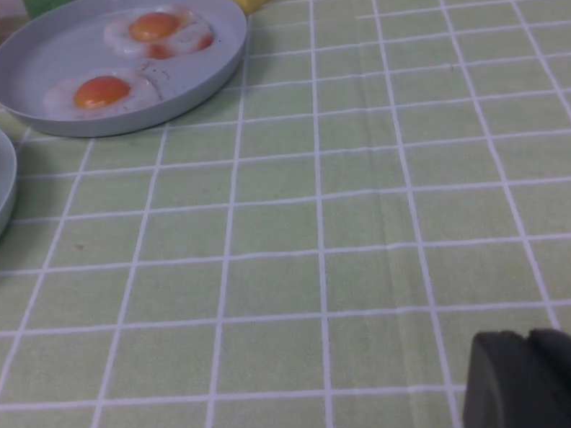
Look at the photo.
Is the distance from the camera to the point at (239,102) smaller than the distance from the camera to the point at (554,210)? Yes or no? No.
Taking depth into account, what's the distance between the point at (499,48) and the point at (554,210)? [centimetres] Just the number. 15.5
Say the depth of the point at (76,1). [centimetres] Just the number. 52.2
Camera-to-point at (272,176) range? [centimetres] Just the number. 36.9
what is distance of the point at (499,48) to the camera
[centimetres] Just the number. 43.8
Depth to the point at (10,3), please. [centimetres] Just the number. 56.3
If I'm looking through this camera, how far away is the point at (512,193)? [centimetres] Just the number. 33.8
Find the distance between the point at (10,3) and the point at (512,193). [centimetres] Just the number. 45.3
